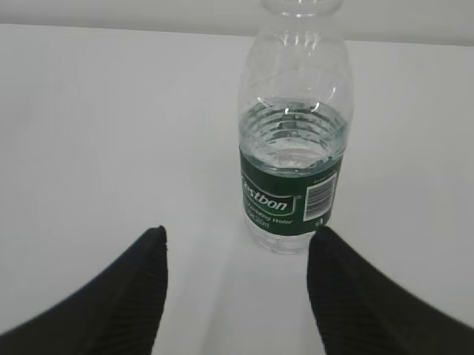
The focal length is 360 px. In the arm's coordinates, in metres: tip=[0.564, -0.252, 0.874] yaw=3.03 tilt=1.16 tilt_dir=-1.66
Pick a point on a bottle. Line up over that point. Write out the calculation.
Bottle: at (285, 109)
Going straight down, the gripper lands at: (242, 337)
Offset right in the picture ≈ 0.024 m
Offset up in the picture ≈ 0.066 m
Picture right, in the arm's axes = (cos(yaw), sin(yaw)) = (cos(3.03), sin(3.03)) = (-0.994, 0.111)
Picture up, in the arm's axes = (-sin(yaw), cos(yaw)) = (-0.111, -0.994)
Move = offset right × picture right + offset up × picture up = 0.024 × (-0.994, 0.111) + 0.066 × (-0.111, -0.994) = (-0.031, -0.063) m
New position = tip + move = (0.564, -0.252) + (-0.031, -0.063) = (0.533, -0.315) m
Distance to move = √((-0.031)² + (-0.063)²) = 0.070 m
Lined up to begin with (within 0.02 m)? 0.070 ≥ 0.02, so no
